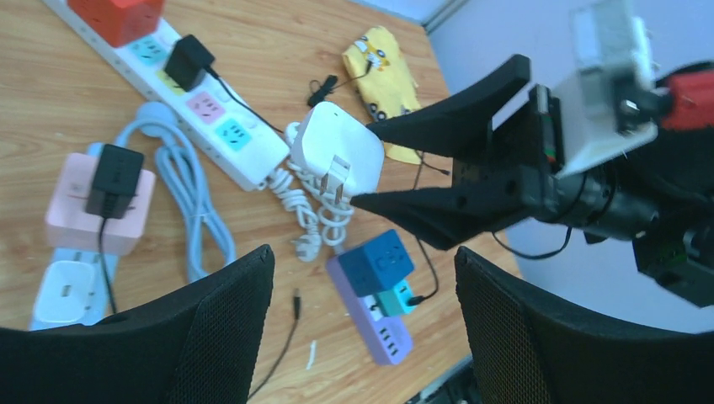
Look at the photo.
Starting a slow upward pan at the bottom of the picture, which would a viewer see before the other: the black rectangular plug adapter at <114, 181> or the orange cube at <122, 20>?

the black rectangular plug adapter

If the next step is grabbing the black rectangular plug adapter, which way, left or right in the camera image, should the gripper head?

left

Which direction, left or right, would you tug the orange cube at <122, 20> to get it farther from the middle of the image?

left

